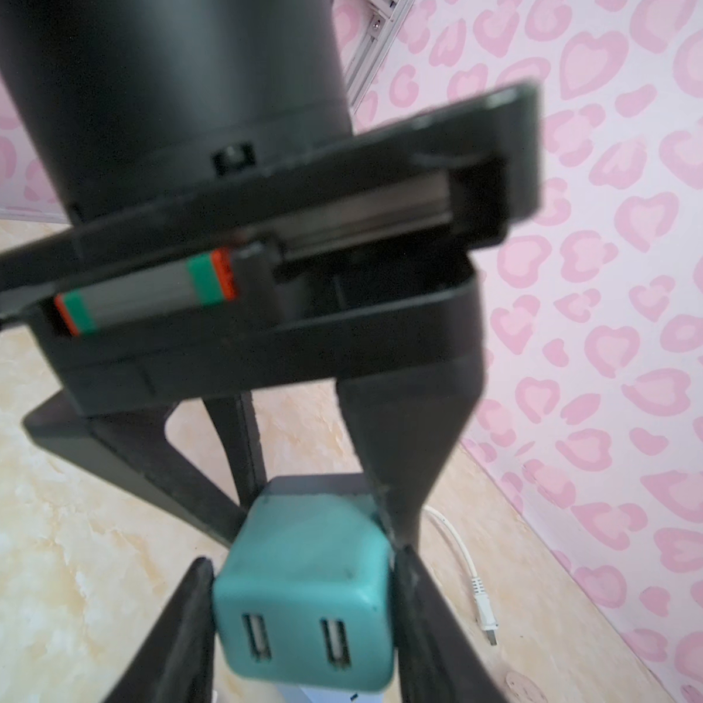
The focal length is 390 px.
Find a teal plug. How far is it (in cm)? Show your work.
Location: (301, 584)
Endpoints: (214, 585), (389, 582)
Apparent size = √((389 - 214)² + (585 - 582)²) = 175 px
True size ≈ 3.9 cm
Depth = focal length × true size / apparent size = 390 × 3.9 / 175 = 8.7 cm
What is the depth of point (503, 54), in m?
0.56
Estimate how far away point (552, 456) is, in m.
0.57
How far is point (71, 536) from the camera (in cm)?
28.9
